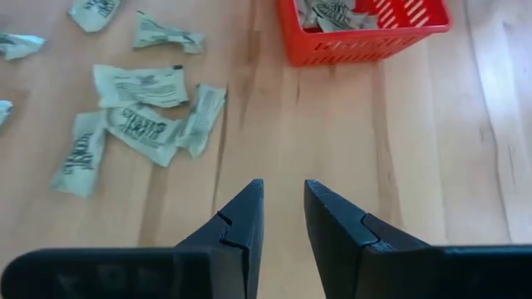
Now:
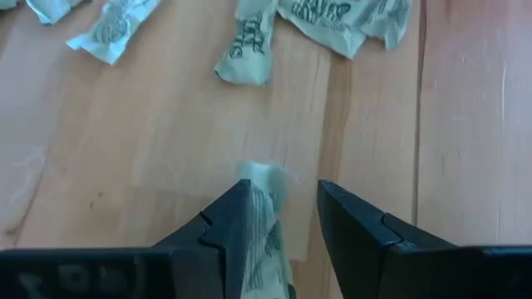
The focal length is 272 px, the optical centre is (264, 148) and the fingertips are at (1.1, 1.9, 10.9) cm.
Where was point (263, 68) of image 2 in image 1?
[91, 181]
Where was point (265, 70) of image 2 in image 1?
[92, 183]
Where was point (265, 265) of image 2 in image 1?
out of view
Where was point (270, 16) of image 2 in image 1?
[99, 136]
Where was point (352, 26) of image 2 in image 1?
[165, 143]
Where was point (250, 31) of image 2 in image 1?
[79, 153]
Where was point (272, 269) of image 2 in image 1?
out of view
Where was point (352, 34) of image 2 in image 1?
[166, 149]
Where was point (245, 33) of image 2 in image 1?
[75, 155]
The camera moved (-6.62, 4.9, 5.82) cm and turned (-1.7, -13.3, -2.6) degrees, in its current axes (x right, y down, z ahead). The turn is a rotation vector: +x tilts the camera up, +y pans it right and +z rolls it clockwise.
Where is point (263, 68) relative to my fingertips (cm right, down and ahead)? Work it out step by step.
In image 1: (91, 181)
Lens distortion: small
Without the rotation = (91, 181) rotated by (1.7, 13.3, 2.6) degrees = (169, 164)
Disparity in y = 164 - 68 = 96 px
Pixels from centre = 164 - 148 = 16 px
Depth = (focal length * move down - pixels from centre * move ahead) / disparity = (272 * 4.9 - 16 * 5.82) / 96 = (1332.8 - 93.12) / 96 = 1239.68 / 96 = 12.9 cm
Right of the camera = (x - centre x) * depth / focal length = (263 - 264) * 12.9 / 272 = 0.0 cm
Down from the camera = (y - centre y) * depth / focal length = (68 - 148) * 12.9 / 272 = -3.8 cm
Offset = (right, down, depth) - fingertips = (0.0, -3.8, 12.9) - (1.1, 1.9, 10.9) = (-1.1, -5.7, 2.0) cm
Between the fingers? no
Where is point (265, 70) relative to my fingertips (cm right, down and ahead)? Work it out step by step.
In image 1: (92, 183)
Lens distortion: small
Without the rotation = (92, 183) rotated by (1.7, 13.3, 2.6) degrees = (170, 166)
Disparity in y = 166 - 70 = 96 px
Pixels from centre = 166 - 148 = 18 px
Depth = (focal length * move down - pixels from centre * move ahead) / disparity = (272 * 4.9 - 18 * 5.82) / 96 = (1332.8 - 104.76) / 96 = 1228.04 / 96 = 12.8 cm
Right of the camera = (x - centre x) * depth / focal length = (265 - 264) * 12.8 / 272 = 0.0 cm
Down from the camera = (y - centre y) * depth / focal length = (70 - 148) * 12.8 / 272 = -3.7 cm
Offset = (right, down, depth) - fingertips = (0.0, -3.7, 12.8) - (1.1, 1.9, 10.9) = (-1.1, -5.6, 1.9) cm
Between the fingers? no
